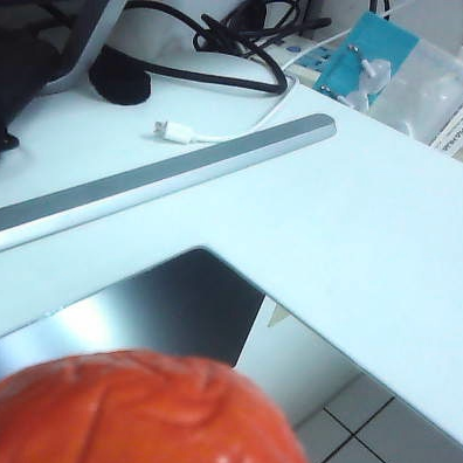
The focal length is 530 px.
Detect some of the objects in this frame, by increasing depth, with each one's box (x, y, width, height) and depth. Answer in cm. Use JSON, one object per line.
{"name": "silver monitor stand", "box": [42, 0, 84, 95], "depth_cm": 31.1}
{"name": "black round object", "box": [89, 48, 62, 57], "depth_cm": 35.6}
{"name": "black cable", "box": [40, 0, 248, 95], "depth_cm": 47.1}
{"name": "white power strip", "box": [265, 36, 68, 52], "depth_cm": 50.6}
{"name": "black cable", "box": [260, 18, 72, 30], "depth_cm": 58.9}

